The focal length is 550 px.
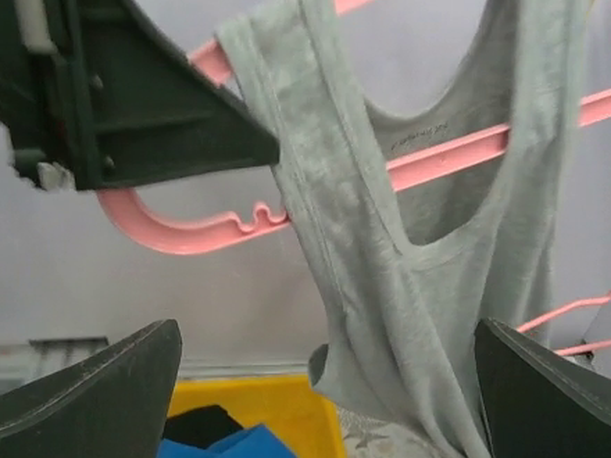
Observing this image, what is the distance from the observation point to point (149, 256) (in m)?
0.67

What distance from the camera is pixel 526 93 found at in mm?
264

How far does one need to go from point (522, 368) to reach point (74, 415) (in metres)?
0.09

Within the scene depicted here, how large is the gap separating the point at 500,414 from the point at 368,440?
1.946ft

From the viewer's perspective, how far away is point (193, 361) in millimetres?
783

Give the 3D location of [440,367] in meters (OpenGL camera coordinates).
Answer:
(0.082, -0.084, -0.324)

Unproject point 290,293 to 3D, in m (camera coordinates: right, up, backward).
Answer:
(-0.019, -0.087, -0.733)

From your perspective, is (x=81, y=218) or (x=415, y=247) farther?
(x=81, y=218)

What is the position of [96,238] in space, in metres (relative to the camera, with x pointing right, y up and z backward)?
(-0.241, -0.011, -0.642)

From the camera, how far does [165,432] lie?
539 millimetres

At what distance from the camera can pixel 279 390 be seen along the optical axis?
663mm

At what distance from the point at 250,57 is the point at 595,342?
0.83 metres

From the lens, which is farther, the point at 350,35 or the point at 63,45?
the point at 350,35

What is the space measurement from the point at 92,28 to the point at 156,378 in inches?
5.24

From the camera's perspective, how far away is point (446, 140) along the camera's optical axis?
29.3cm

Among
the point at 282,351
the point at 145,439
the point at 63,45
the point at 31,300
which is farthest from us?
the point at 282,351

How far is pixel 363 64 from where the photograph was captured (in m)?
0.56

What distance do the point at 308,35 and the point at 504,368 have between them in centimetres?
16.6

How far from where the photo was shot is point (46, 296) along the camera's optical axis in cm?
68.2

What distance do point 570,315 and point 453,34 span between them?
515mm

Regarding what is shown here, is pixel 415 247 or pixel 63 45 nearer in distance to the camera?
pixel 63 45

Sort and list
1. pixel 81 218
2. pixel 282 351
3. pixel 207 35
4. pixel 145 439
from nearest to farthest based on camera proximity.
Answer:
pixel 145 439 → pixel 207 35 → pixel 81 218 → pixel 282 351

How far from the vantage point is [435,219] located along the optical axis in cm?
31.6
